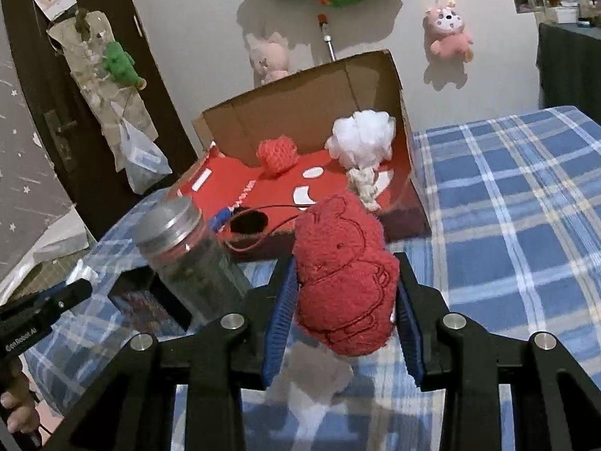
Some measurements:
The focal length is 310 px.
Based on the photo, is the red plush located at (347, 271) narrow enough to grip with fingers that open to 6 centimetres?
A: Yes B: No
A
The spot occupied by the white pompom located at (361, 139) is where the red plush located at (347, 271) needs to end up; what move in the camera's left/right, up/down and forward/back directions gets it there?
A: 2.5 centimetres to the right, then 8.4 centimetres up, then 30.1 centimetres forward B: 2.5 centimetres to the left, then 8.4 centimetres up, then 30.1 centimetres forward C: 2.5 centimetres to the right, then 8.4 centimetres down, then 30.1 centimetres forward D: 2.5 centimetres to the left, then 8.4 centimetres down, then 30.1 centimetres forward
A
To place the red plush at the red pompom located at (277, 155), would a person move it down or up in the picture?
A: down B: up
B
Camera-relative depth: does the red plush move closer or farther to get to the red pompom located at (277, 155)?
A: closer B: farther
B
